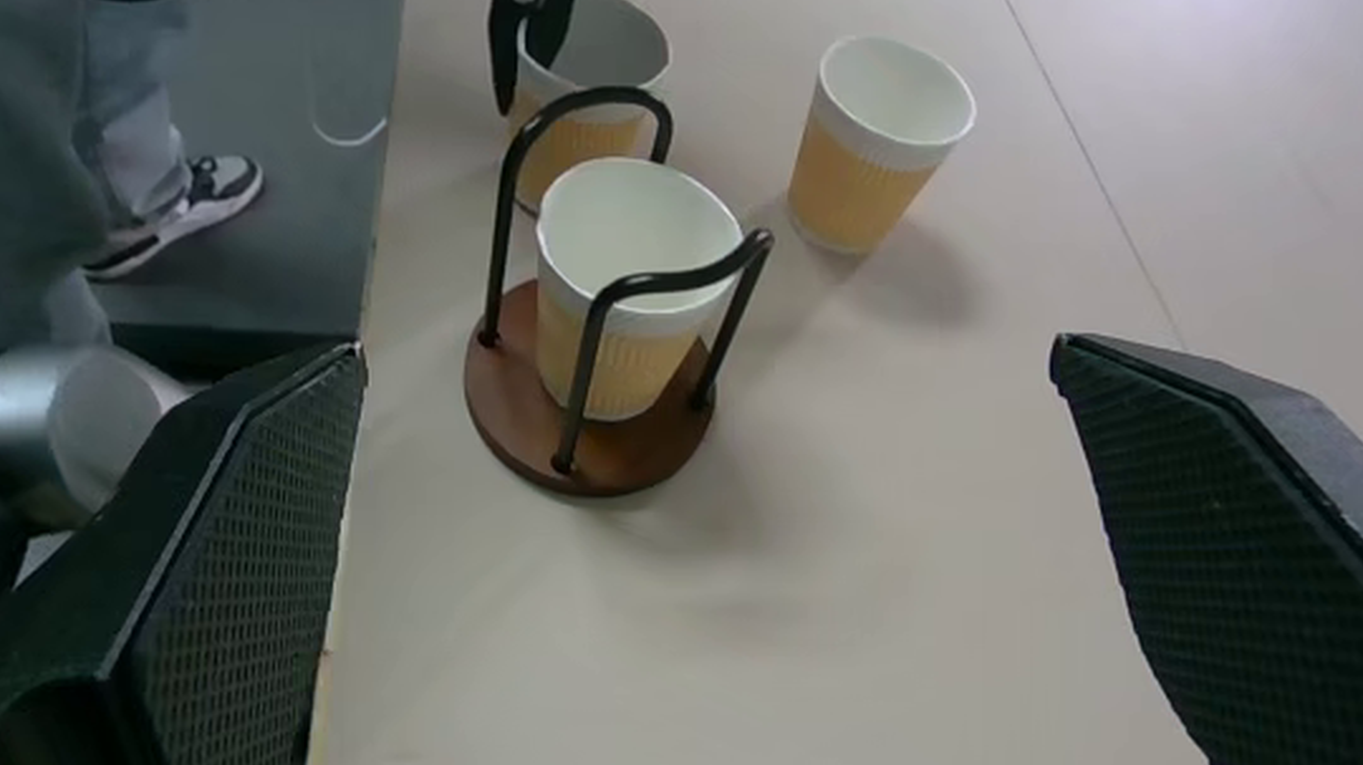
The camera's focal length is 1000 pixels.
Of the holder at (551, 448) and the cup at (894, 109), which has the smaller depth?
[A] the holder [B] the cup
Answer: A
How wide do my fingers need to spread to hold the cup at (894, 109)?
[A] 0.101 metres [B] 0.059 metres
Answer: B
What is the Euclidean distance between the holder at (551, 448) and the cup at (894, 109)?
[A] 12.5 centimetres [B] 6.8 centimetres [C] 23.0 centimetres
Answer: C
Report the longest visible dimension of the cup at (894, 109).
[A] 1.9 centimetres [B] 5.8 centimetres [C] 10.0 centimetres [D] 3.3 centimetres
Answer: C
